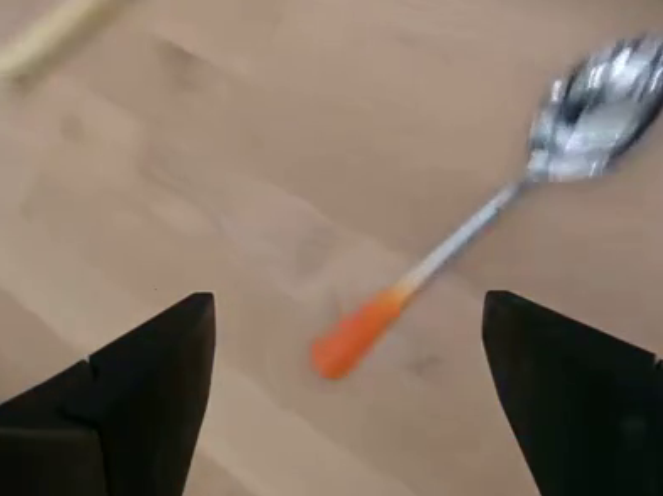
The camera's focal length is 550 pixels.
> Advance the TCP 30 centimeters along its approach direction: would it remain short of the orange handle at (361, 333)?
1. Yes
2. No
2
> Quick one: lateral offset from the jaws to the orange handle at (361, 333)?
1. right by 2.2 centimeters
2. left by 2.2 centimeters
1
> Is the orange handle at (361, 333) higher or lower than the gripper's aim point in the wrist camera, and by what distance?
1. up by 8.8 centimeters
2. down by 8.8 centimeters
2
